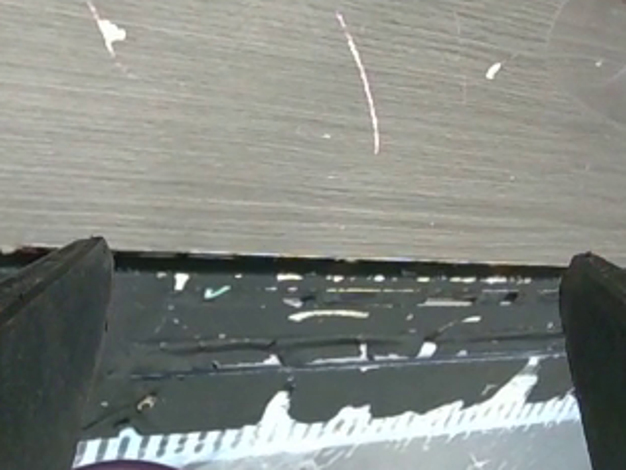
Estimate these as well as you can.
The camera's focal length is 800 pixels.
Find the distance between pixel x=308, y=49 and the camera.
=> Approx. 0.341 m
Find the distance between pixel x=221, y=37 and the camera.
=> Approx. 0.321 m
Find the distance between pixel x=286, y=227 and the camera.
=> Approx. 0.392 m
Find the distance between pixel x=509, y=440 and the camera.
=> Approx. 0.584 m
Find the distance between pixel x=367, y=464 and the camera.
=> Approx. 0.526 m
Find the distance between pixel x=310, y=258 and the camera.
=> Approx. 0.410 m
